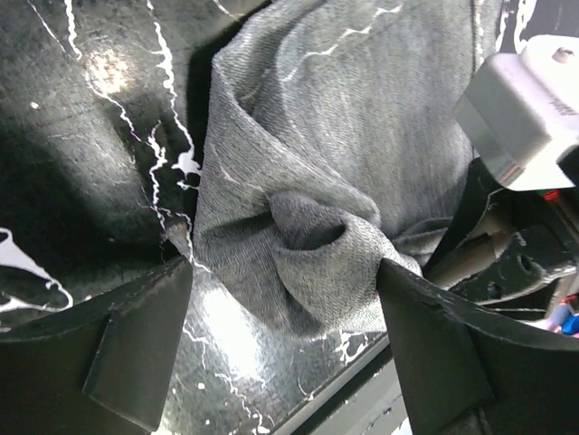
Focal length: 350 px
Checking: how far is the spot at <507, 265> from my camera right now? Round it.
=> About 16 centimetres.
Checking: how far is the spot at <517, 62> from my camera right now? Round it.
=> About 11 centimetres.
Checking: how far is the spot at <363, 94> from my camera right now? Round it.
=> About 18 centimetres.
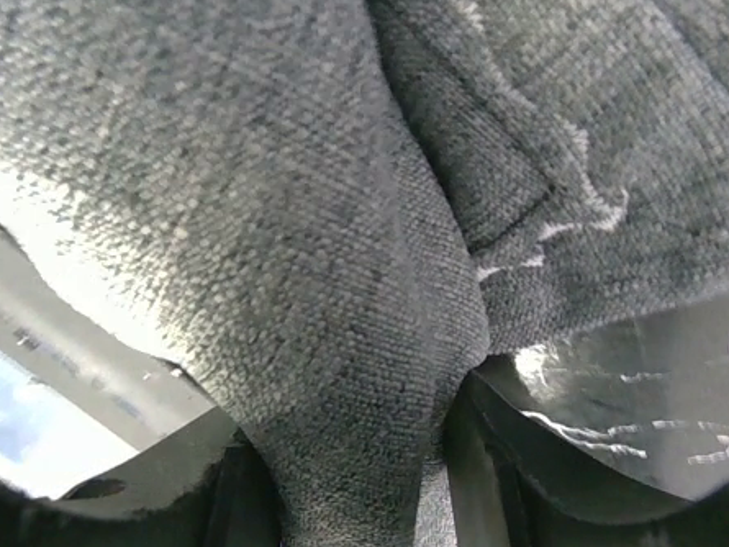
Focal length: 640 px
Checking: how far is the spot at <244, 479> from my camera right now? Round it.
=> About 8 centimetres.
Checking: how far is the spot at <82, 426> from my camera right now? Round it.
=> About 33 centimetres.
Checking: how far is the spot at <253, 108> from my camera right now? Round it.
=> About 7 centimetres.
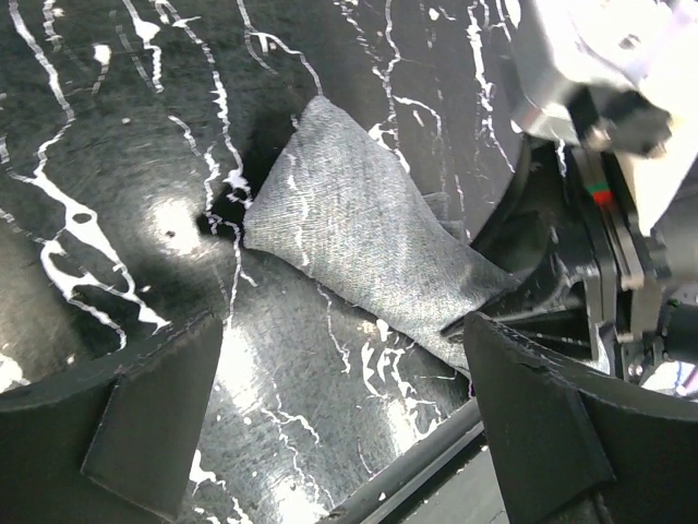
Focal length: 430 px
Checking: how far is the spot at <551, 215> from my camera right now? Round it.
=> About 21 centimetres.
Checking: how far is the spot at <340, 116> from my camera right now? Round it.
=> About 20 centimetres.
Checking: how far is the spot at <476, 92> from my camera right now? Round it.
=> About 28 centimetres.
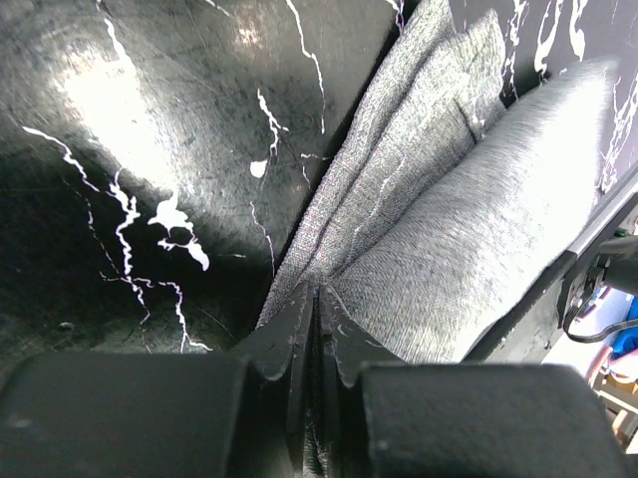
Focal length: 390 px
Checking: how far is the spot at <531, 267> from my camera right now? Round it.
=> About 17 centimetres.
Checking: how far is the spot at <60, 77> from my camera right now? Round it.
=> About 8 centimetres.
Checking: how far is the spot at <27, 356> from my camera right now? Round it.
=> About 10 centimetres.
